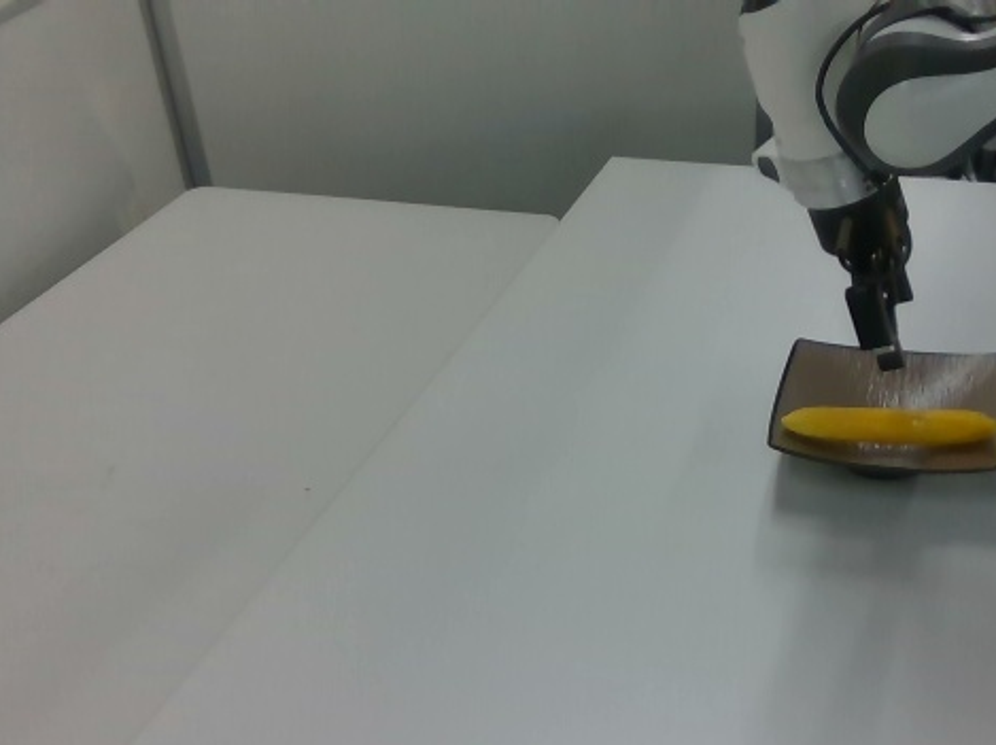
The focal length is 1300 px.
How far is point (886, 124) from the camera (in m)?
0.877
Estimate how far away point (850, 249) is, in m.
1.071
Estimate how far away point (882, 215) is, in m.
1.050
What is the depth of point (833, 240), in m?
1.073
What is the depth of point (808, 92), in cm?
96.9
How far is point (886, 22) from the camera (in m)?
0.905
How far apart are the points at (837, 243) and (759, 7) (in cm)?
21.1
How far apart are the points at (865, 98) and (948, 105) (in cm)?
5.5
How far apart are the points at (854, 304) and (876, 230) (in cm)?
6.2
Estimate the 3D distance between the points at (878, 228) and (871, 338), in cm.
9.3
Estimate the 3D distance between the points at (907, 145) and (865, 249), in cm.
18.8
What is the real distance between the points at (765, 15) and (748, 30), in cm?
2.1
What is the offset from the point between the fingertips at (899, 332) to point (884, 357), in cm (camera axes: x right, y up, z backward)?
-2.6, -2.8, 4.7
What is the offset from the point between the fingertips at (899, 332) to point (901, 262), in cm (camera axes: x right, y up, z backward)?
-0.1, 6.1, 1.2
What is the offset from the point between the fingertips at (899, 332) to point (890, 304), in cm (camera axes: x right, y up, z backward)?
-2.7, 1.4, 7.0
